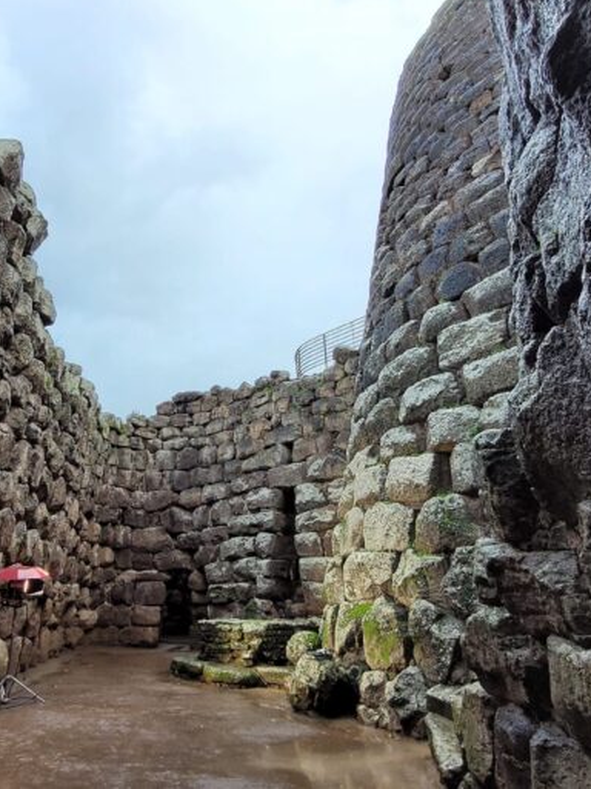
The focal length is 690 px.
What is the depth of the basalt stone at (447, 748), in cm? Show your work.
Endpoints: (432, 712), (452, 785)
True size ~ 27.8 cm
Size in the image = sqrt((452 - 432)**2 + (785 - 712)**2) = 76 px
Distance from the camera = focal length * true size / size in the image = 690 * 27.8 / 76 = 252.4 cm
